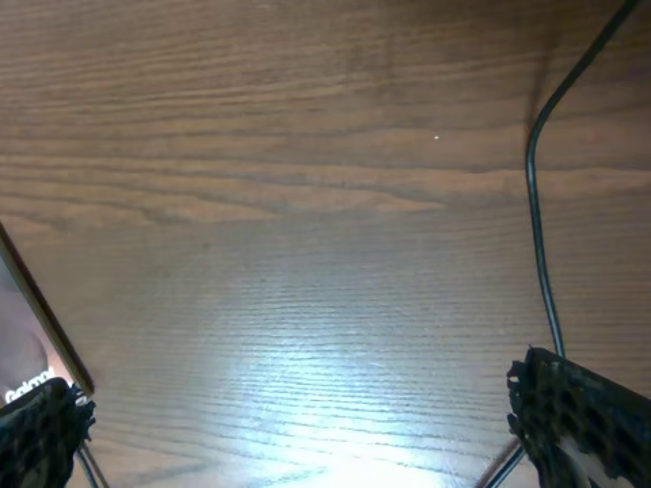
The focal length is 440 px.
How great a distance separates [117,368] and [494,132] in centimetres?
31.3

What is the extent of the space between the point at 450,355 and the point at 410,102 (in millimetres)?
163

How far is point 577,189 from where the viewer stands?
10.79 inches

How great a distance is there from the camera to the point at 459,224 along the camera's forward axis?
284 millimetres

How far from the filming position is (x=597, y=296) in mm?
278

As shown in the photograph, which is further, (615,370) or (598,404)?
(615,370)

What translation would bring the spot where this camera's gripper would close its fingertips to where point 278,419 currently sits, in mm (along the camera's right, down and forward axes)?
(-24, 91, 217)

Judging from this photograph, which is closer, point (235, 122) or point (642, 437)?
point (642, 437)

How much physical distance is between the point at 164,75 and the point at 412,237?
0.205 m

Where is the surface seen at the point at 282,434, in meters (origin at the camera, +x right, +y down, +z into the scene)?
(-0.031, 0.136, 0.312)

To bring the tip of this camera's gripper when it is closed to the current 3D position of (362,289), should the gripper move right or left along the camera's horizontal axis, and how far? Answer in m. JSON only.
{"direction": "right", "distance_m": 0.034}

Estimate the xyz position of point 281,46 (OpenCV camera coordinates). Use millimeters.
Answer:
(-29, -131, 288)

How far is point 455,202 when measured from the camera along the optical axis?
28.3cm

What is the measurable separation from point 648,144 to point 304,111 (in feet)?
0.658

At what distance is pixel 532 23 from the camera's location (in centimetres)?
26.9

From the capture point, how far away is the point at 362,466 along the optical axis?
0.307 m

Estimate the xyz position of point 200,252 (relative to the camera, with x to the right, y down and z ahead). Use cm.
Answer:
(-9.0, 0.6, 30.8)

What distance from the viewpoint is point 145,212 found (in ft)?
1.020

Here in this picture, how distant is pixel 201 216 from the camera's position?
0.306 m

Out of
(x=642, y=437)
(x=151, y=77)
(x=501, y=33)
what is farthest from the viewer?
(x=151, y=77)

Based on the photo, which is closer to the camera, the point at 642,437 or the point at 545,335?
the point at 642,437

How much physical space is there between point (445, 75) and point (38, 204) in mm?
309

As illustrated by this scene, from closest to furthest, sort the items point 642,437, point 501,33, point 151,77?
point 642,437 → point 501,33 → point 151,77

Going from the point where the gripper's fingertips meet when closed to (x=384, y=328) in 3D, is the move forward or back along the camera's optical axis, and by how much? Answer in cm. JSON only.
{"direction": "forward", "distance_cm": 20.1}

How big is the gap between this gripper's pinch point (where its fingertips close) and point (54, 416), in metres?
0.045

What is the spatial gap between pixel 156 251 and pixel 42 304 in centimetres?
11.2

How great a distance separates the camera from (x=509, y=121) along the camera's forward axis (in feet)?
0.902
